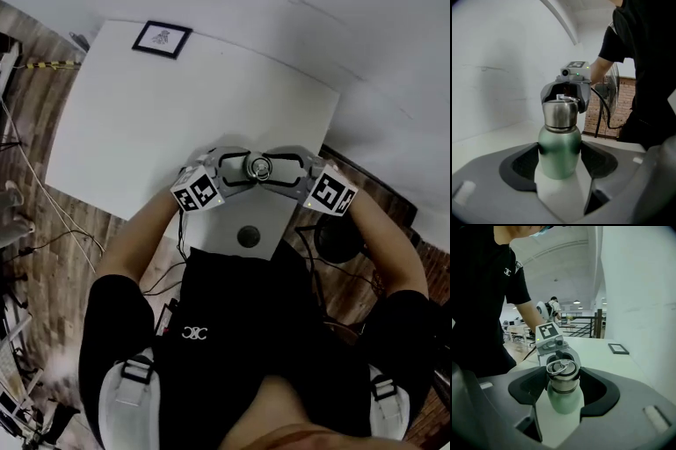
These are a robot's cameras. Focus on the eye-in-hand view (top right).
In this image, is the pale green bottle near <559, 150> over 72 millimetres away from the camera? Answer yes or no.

Yes.

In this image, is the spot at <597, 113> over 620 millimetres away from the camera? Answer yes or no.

Yes.

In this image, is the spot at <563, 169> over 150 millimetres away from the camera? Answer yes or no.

No.

